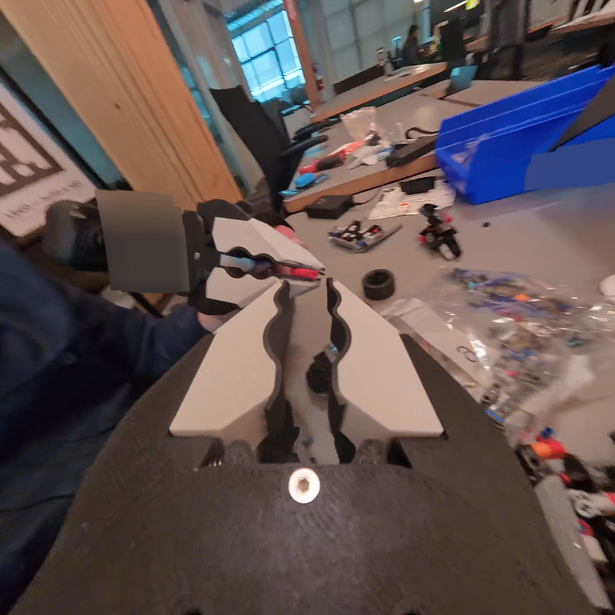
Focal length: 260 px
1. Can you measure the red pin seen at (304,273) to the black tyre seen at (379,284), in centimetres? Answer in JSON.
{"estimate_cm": 21}
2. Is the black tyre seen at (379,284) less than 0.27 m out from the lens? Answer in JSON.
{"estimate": false}
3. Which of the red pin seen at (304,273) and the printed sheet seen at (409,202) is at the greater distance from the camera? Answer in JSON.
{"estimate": "printed sheet"}
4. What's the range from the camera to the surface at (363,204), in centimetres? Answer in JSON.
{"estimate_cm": 60}
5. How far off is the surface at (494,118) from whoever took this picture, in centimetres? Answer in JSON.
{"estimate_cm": 51}
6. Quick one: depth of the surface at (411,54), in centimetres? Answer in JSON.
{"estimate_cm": 356}
